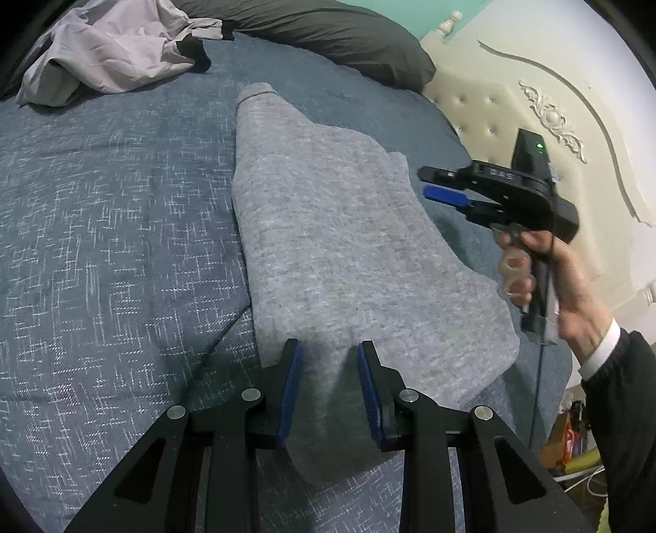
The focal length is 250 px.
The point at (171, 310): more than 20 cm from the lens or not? no
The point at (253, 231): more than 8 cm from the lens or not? yes
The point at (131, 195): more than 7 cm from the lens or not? yes
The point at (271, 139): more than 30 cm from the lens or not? no
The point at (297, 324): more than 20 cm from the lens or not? no
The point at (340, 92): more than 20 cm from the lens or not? yes
